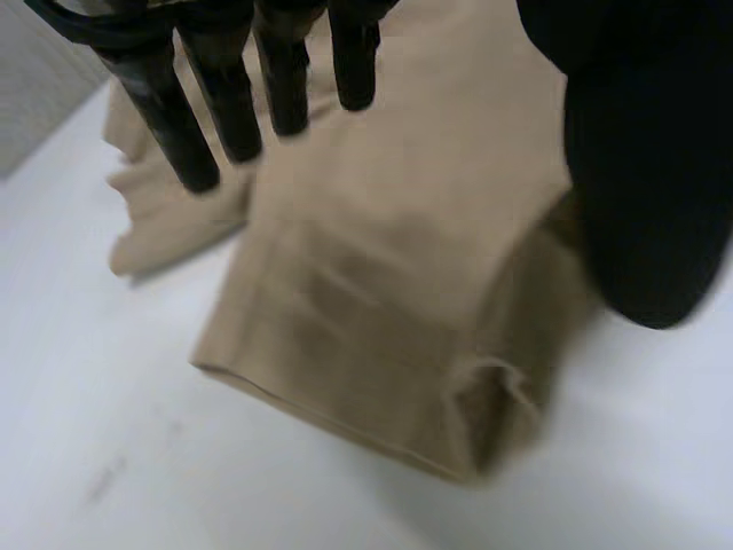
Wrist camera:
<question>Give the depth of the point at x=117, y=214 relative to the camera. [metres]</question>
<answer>0.411 m</answer>
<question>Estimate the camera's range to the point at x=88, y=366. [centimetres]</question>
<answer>31.0 cm</answer>
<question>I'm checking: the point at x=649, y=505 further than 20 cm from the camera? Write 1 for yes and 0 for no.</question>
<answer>0</answer>
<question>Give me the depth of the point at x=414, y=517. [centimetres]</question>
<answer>18.3 cm</answer>
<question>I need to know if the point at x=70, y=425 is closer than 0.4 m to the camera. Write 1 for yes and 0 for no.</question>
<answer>1</answer>
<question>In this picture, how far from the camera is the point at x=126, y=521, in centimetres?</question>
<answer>22.9 cm</answer>
